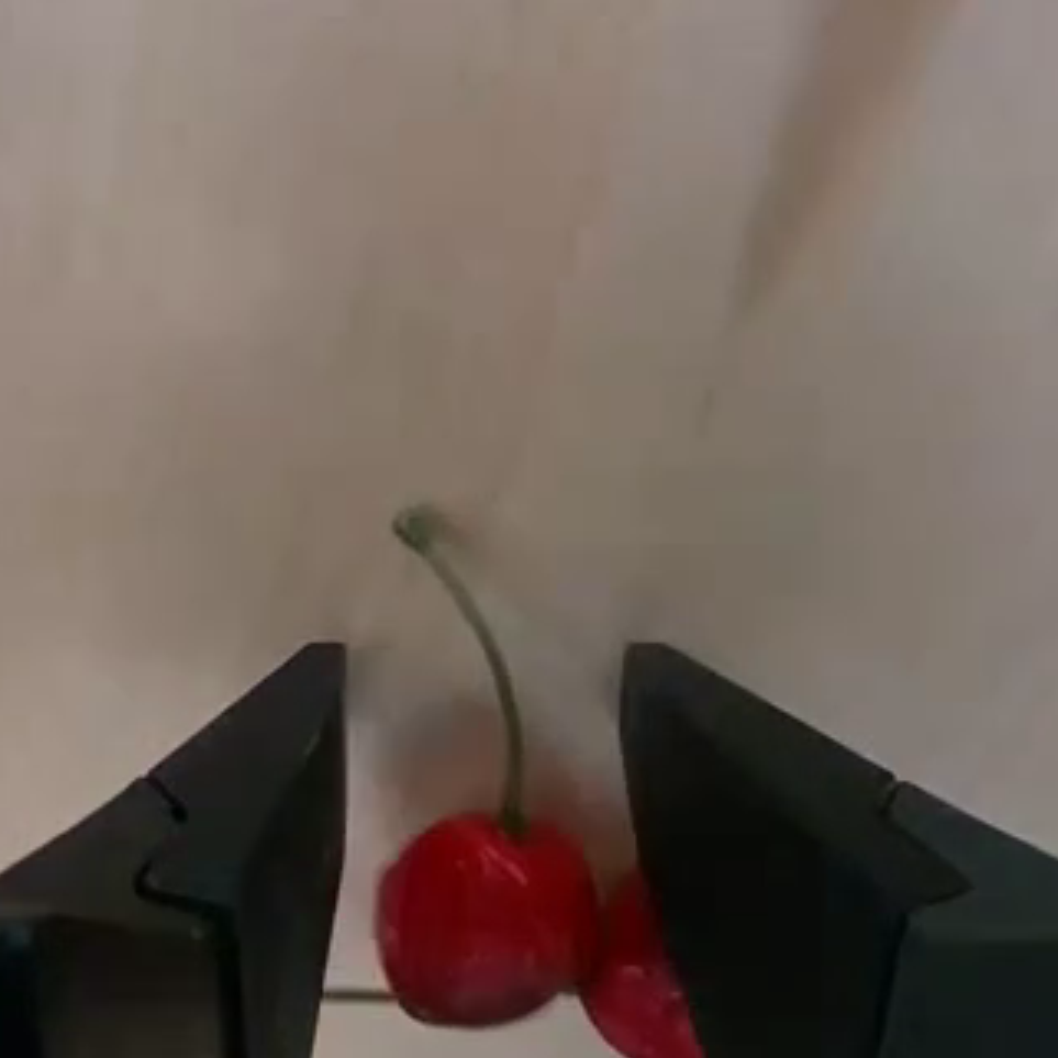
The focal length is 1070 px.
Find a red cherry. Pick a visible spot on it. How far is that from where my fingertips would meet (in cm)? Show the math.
Where the fingertips would meet: at (505, 700), depth ~ 11.0 cm
Red cherry: at (482, 888), depth ~ 10.2 cm
Ahead = object depth - fingertip depth = 10.2 - 11.0 = -0.8 cm
Right of the fingertips ~ -0.3 cm
Down from the fingertips ~ 1.7 cm
Distance = sqrt(ahead**2 + right**2 + down**2) = sqrt((-0.8)**2 + (-0.3)**2 + 1.7**2) = 1.9 cm
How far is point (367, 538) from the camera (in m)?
0.109
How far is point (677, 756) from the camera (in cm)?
8.9
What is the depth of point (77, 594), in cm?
11.0
